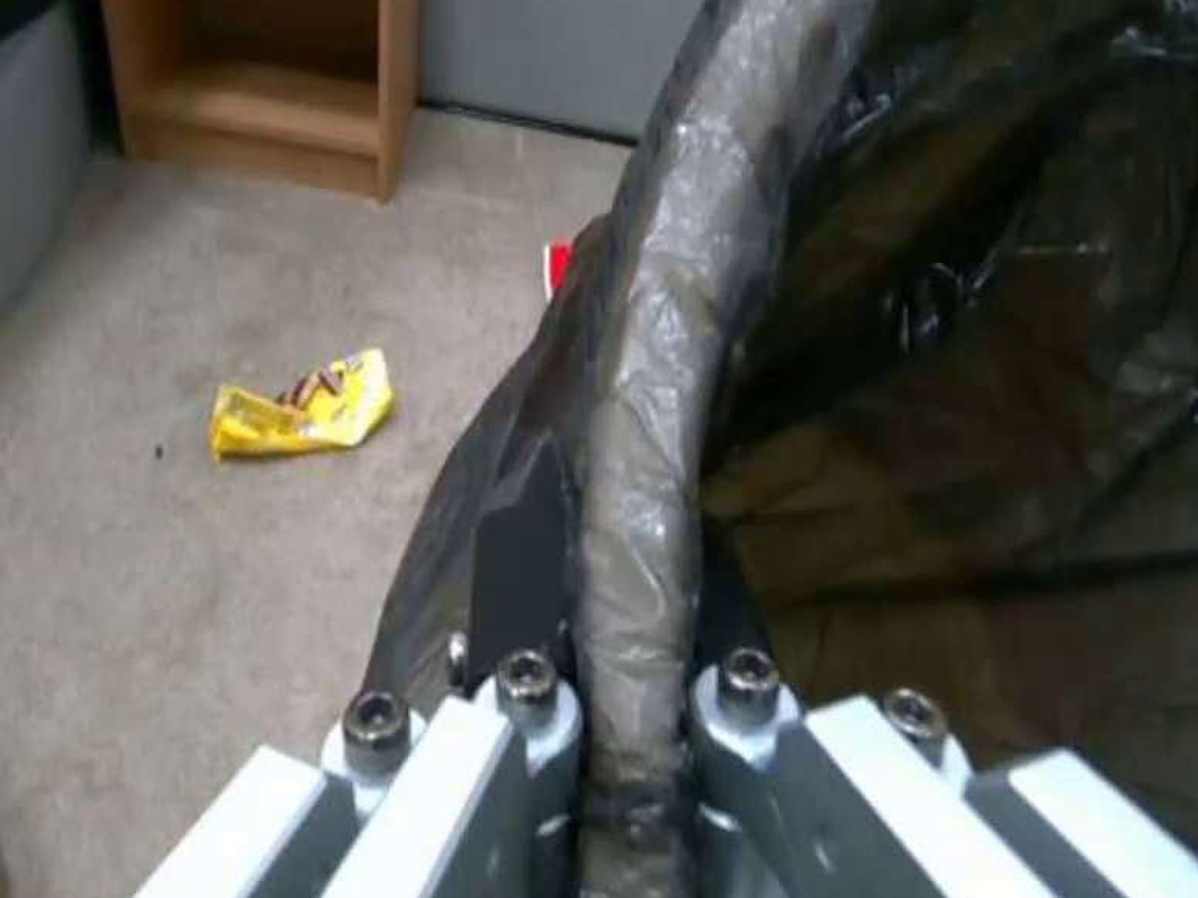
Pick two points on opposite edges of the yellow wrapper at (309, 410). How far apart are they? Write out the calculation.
True span ≈ 18.5 cm
Opposite edges: (209, 435), (392, 390)
Apparent span = sqrt((392 - 209)^2 + (435 - 390)^2) = 188 px
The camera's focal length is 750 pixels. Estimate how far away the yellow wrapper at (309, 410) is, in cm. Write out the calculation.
Distance = focal length * true span / apparent span = 750 * 18.5 / 188 = 73.8 cm
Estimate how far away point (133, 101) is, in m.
1.050
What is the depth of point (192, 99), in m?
1.075
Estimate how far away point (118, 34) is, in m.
1.002
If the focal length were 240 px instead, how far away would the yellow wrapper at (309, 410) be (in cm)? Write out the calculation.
Distance = focal length * true span / apparent span = 240 * 18.5 / 188 = 23.6 cm
